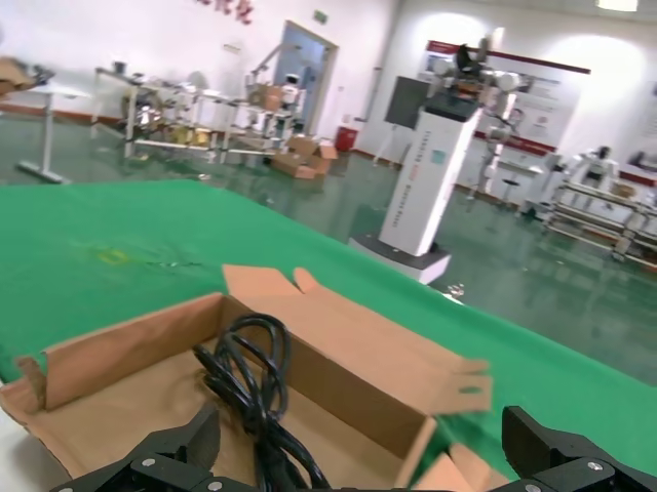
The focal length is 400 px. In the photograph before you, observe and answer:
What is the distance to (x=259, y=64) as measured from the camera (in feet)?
18.26

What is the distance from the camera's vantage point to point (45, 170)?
308.4cm

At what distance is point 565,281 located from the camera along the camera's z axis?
149.13 inches

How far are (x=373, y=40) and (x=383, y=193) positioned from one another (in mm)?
3142

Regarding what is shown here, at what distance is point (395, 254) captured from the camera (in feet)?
7.92

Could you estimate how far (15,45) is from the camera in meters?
3.74

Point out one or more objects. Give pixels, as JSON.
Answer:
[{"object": "coiled cable", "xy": [252, 384]}]

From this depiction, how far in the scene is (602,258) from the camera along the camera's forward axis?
496.6cm

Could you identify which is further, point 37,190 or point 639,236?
point 639,236

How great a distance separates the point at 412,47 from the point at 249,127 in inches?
130.99

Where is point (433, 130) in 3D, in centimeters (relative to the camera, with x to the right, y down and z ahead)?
(58.9, -67.5, 229.8)

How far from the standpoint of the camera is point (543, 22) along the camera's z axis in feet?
18.85

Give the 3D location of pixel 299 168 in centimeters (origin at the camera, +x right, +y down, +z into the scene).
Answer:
(-38.8, -98.4, 496.2)

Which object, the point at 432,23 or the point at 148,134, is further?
the point at 432,23

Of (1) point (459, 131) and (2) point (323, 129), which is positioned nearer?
(1) point (459, 131)

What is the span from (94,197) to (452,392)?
662 mm

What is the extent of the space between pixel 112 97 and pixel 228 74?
1491 millimetres

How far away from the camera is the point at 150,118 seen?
4.44m
